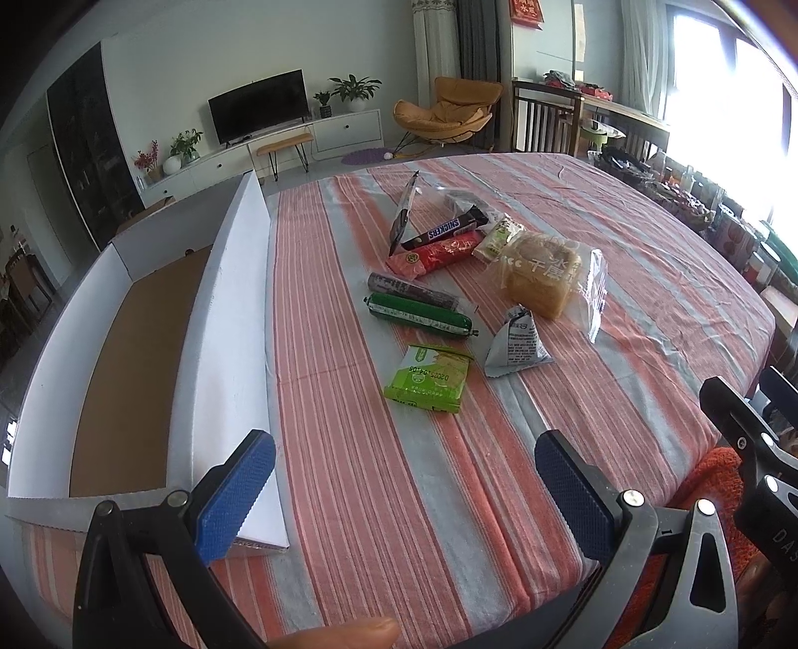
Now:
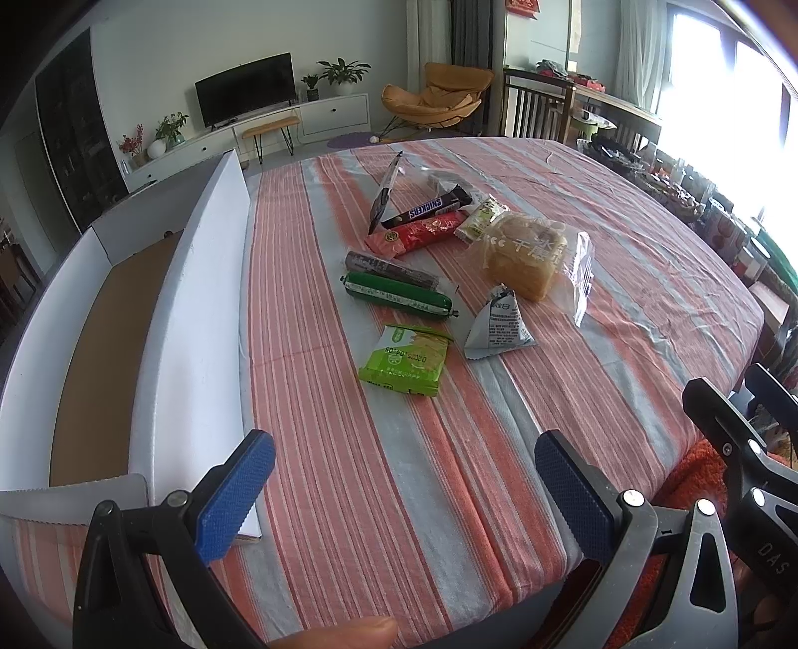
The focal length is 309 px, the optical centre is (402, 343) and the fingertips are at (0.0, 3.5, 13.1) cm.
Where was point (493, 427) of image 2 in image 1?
[512, 441]
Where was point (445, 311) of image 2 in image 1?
[465, 331]
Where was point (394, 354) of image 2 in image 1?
[418, 373]
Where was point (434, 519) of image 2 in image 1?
[456, 528]
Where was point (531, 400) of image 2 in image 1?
[548, 414]
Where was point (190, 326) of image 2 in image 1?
[220, 345]
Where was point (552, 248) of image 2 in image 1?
[567, 267]
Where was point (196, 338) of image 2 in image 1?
[228, 358]
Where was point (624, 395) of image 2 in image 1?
[637, 408]
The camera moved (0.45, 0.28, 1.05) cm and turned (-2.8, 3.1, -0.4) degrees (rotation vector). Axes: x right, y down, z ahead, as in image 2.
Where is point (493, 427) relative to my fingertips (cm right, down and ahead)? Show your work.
In image 1: (512, 441)
Lens distortion: small
With the camera's turn undone = (512, 441) rotated by (2.8, -3.1, 0.4) degrees = (492, 424)
Disparity in y = 424 - 427 = -3 px, too small to triangulate
Estimated depth ≈ 19.0 cm
Right of the camera ≈ 5.9 cm
Down from the camera ≈ 5.5 cm
From the fingertips = (right, down, depth) - fingertips = (5.9, 5.5, 19.0) - (0.0, 3.5, 13.1) = (5.9, 2.0, 5.9) cm
Is that point where the fingertips would close? no
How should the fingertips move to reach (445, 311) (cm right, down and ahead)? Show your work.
In image 1: (465, 331)
Lens distortion: small
With the camera's turn undone = (465, 331) rotated by (2.8, -3.1, 0.4) degrees = (448, 316)
Disparity in y = 316 - 311 = 5 px, too small to triangulate
Estimated depth ≈ 23.2 cm
Right of the camera = (x - centre x) * depth / focal length = (445 - 402) * 23.2 / 309 = 3.2 cm
Down from the camera = (y - centre y) * depth / focal length = (311 - 343) * 23.2 / 309 = -2.4 cm
From the fingertips = (right, down, depth) - fingertips = (3.2, -2.4, 23.2) - (0.0, 3.5, 13.1) = (3.2, -5.9, 10.1) cm
Is that point where the fingertips would close? no
